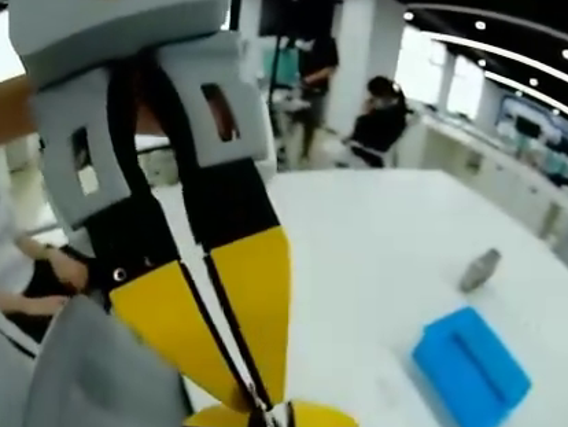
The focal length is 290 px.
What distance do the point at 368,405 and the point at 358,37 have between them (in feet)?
13.697

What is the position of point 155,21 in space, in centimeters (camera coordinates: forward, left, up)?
(7.1, 3.9, 6.3)

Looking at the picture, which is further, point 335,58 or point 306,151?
point 306,151

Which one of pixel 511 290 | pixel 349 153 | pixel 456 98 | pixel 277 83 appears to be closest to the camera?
pixel 511 290

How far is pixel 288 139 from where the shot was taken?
7.961ft

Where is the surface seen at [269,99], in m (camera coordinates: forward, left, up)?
(1.775, 0.085, 0.739)

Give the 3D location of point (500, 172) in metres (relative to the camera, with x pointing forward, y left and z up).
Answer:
(2.105, -1.965, 0.457)

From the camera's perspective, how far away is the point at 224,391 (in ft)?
0.253

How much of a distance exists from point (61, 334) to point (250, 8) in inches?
173.30

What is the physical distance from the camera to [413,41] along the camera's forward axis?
4.208 m

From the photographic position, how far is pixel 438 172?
1.107 meters

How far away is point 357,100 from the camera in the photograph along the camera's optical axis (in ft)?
12.064

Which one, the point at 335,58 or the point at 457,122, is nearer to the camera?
the point at 335,58

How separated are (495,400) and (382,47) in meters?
4.181

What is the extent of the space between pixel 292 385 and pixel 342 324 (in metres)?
0.120

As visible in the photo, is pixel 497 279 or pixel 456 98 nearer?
pixel 497 279

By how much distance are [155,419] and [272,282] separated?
9.79 inches

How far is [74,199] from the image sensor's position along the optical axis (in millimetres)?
70

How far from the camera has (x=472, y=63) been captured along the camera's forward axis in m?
4.305

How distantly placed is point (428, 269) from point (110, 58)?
574 mm

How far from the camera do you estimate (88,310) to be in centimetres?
20.5

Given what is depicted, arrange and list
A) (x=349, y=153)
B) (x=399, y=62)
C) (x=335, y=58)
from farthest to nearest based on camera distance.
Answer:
(x=399, y=62), (x=335, y=58), (x=349, y=153)

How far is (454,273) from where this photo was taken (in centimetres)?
51.2
